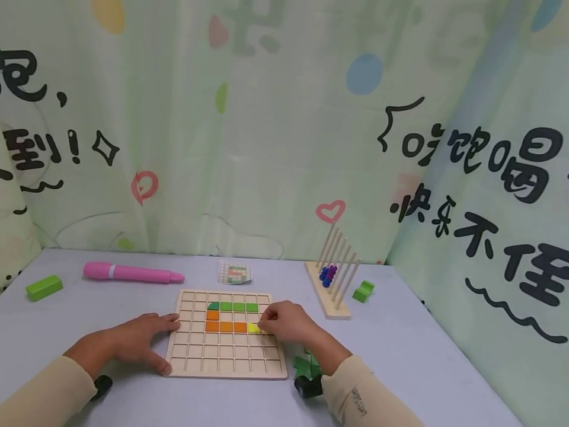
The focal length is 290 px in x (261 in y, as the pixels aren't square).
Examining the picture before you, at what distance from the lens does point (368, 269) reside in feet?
3.017

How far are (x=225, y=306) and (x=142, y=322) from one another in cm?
20.1

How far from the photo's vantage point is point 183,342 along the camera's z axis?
0.544 meters

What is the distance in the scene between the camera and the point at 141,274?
0.659m

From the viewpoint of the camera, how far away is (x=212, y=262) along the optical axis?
78.2 cm

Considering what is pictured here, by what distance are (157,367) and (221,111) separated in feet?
1.853

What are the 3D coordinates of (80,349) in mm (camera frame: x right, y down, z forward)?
(-295, 221, 380)

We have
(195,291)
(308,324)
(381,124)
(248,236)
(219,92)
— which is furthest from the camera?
(248,236)

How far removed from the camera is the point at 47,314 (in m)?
0.519

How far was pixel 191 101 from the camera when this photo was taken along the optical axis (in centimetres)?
56.5

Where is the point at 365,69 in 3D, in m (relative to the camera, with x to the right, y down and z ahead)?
(0.171, -0.342, 0.656)

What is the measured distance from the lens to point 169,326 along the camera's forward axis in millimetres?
545

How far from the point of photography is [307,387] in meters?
0.486

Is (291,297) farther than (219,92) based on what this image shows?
Yes

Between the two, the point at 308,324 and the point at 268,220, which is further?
the point at 268,220

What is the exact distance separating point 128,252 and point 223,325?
35.8cm

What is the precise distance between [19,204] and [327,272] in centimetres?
74.3

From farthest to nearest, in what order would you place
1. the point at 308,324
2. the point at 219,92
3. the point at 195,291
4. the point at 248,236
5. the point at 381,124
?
1. the point at 248,236
2. the point at 381,124
3. the point at 195,291
4. the point at 219,92
5. the point at 308,324

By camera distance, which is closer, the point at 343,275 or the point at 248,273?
the point at 343,275

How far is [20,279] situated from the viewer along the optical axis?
0.576 m

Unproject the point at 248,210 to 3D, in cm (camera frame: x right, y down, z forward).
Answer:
(-9.7, -0.8, 77.1)

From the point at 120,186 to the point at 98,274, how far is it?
0.234 m

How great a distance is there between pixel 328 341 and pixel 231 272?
13.61 inches
